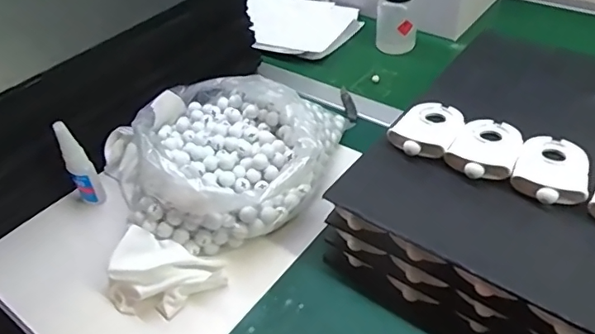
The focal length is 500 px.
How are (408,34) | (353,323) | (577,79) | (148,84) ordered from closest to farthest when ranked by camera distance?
(353,323)
(577,79)
(148,84)
(408,34)

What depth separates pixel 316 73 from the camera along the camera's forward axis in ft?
2.638

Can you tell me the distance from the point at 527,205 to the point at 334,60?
17.85 inches

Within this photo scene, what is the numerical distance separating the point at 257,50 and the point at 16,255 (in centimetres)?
44.0

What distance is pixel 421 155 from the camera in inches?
18.69

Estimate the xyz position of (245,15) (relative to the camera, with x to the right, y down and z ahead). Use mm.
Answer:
(-77, -223, 734)

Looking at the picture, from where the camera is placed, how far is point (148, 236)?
484 millimetres

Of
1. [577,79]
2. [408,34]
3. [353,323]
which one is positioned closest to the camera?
[353,323]

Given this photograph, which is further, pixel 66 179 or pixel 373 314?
pixel 66 179

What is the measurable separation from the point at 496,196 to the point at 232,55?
0.457 m

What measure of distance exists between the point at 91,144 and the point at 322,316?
35.9cm

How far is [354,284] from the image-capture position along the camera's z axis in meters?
0.475

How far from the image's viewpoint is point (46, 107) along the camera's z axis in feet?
1.786

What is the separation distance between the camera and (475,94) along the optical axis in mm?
563

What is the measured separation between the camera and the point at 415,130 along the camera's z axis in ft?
1.615

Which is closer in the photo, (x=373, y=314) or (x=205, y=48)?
(x=373, y=314)

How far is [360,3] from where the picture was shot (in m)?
0.913

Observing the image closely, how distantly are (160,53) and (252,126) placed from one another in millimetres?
156

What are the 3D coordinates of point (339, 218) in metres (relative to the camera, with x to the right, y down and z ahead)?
(0.039, 0.048, 0.462)

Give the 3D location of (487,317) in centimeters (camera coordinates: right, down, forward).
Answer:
(15.4, 12.2, 40.6)

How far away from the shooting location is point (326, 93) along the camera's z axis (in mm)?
801

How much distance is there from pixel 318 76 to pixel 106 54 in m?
0.352

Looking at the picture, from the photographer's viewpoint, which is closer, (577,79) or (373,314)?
(373,314)
